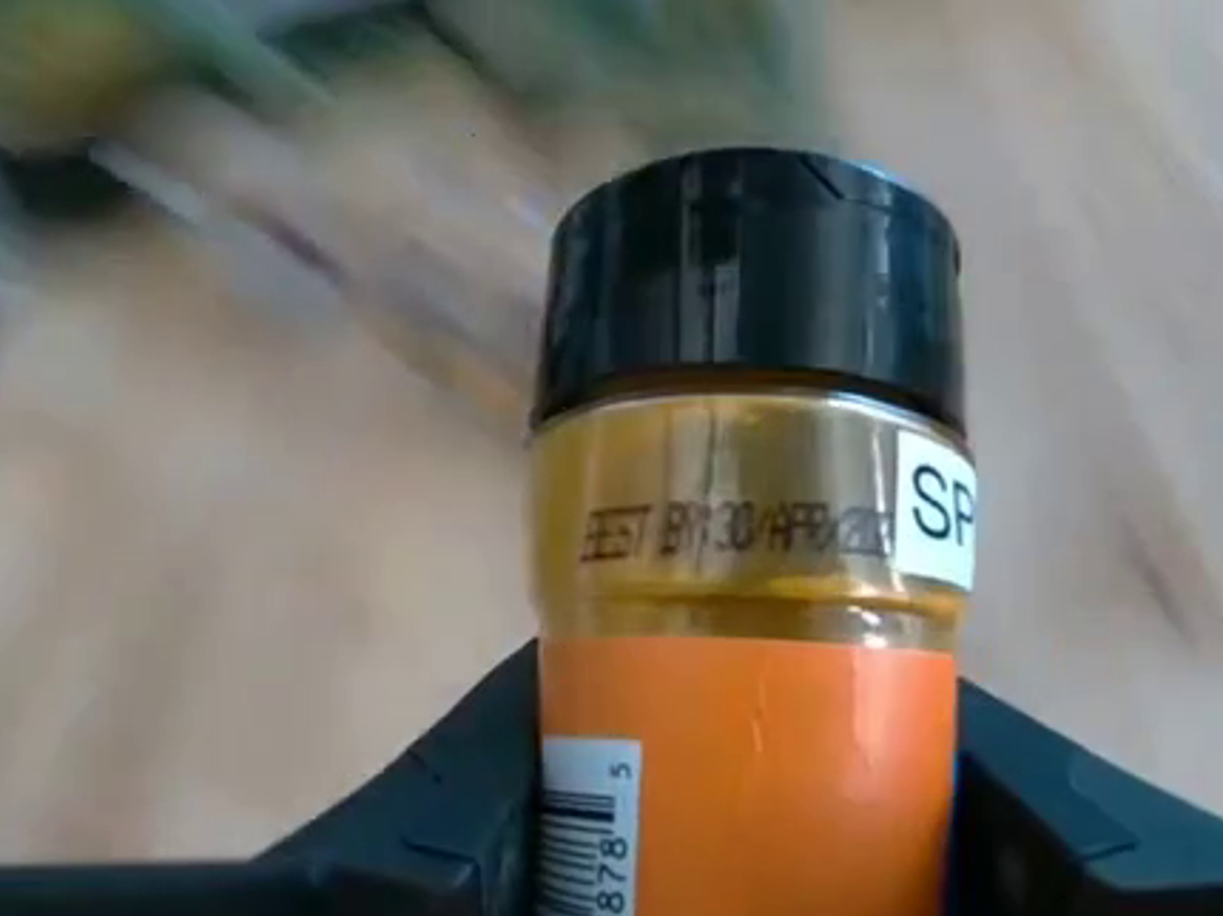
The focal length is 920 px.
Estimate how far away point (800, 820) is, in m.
0.07
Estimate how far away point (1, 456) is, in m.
0.32
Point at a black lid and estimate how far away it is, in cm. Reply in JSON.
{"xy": [755, 260], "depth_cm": 7.5}
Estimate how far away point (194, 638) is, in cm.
24.2
